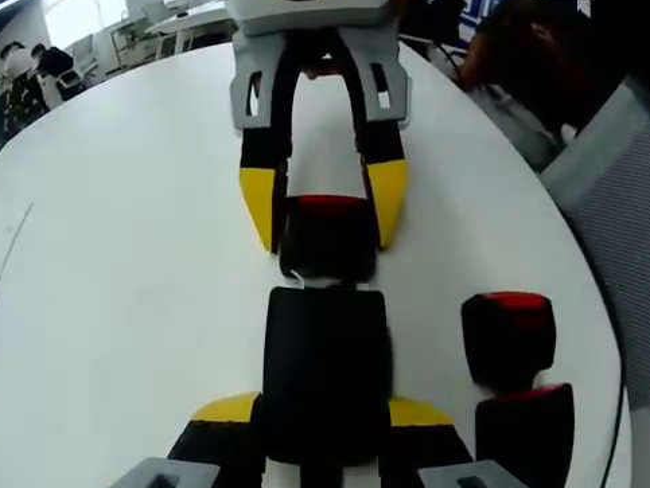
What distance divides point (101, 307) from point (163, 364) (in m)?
0.066

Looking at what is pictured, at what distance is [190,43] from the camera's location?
1.576 meters

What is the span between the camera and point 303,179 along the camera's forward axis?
0.202 m

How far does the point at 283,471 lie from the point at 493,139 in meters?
0.335

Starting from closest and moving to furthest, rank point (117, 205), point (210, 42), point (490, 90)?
point (117, 205) < point (490, 90) < point (210, 42)

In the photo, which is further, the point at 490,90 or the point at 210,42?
the point at 210,42

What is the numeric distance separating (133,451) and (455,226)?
0.240m

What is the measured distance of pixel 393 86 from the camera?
13.4 centimetres

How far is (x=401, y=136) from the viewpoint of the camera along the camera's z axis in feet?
0.787

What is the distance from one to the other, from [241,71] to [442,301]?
0.573 feet

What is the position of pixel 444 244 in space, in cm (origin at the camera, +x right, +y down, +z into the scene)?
(7.7, -0.1, 17.2)

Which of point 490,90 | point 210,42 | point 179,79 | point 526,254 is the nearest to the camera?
point 526,254

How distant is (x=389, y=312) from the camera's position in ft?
0.476

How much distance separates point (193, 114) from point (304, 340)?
0.281 m

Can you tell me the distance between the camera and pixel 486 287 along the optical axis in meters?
0.154

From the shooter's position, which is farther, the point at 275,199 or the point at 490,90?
the point at 490,90

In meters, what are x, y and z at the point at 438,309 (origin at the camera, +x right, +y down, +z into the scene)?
(0.063, 0.036, 0.146)

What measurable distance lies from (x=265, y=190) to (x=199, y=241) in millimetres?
59

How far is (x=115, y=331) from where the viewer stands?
0.132m

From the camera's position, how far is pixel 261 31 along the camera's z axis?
12.5cm

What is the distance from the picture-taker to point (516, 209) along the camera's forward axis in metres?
0.195

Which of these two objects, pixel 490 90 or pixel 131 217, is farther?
pixel 490 90

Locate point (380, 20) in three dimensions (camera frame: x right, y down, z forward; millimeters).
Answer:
(31, -124, 119)
